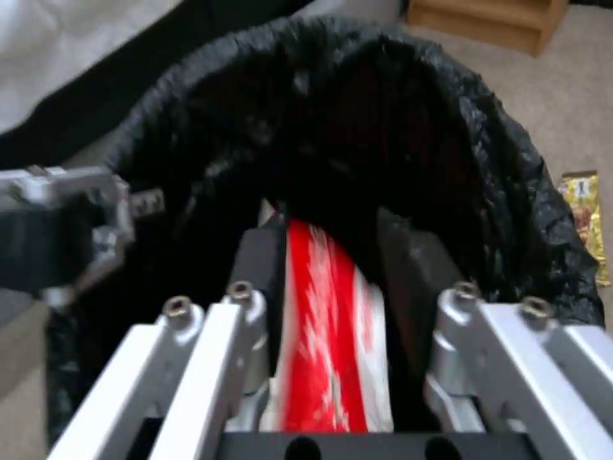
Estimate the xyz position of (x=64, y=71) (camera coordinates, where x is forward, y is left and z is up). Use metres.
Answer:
(0.409, 0.322, 0.157)

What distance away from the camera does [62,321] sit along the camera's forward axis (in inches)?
5.56

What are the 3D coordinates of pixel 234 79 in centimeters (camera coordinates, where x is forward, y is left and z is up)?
(20.2, 4.7, 7.4)

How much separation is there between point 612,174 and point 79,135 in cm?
95.5

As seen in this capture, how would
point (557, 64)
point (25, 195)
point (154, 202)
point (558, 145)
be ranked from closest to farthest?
1. point (25, 195)
2. point (154, 202)
3. point (558, 145)
4. point (557, 64)

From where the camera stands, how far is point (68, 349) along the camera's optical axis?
14.1 centimetres

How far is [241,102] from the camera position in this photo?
211 mm

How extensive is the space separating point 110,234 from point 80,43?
379mm

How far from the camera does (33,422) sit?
0.47 metres

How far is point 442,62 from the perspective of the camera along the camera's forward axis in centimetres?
17.8

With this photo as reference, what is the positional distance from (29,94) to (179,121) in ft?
1.10

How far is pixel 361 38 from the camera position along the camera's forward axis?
0.19 metres

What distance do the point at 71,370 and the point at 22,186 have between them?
6.6 centimetres

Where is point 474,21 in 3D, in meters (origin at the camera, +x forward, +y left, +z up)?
(0.913, -0.494, 0.463)

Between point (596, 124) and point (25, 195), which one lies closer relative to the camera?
point (25, 195)

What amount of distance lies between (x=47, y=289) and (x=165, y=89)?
10.8 centimetres

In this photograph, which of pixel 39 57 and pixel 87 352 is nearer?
pixel 87 352

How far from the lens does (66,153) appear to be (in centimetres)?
48.2

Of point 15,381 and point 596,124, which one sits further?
point 596,124

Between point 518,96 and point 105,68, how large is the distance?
2.891 feet

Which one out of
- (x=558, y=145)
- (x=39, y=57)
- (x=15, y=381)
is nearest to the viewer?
(x=39, y=57)

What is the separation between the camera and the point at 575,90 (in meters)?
0.75

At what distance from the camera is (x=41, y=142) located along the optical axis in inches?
17.39
